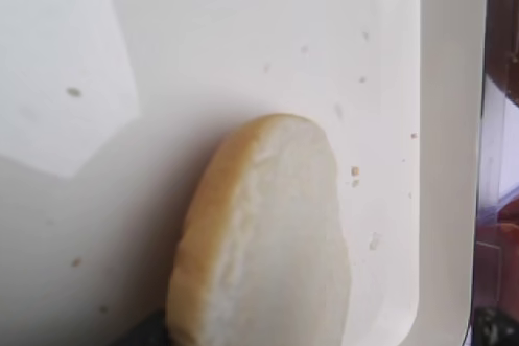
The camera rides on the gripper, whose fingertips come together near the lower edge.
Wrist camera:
How big is the sideways gap from the hand to the glossy cream tray @ x=302, y=63, and which way? (in mm) Digits only. Use signs: + is left.

+8

How far in front of the tool tip does the glossy cream tray @ x=302, y=63 sit along the approach axis, ignoring sideways offset? (in mm) Digits only.

68

Tell me whether the hand should shift up or down, as the wrist camera sees it, to point at the glossy cream tray @ x=302, y=63.

up

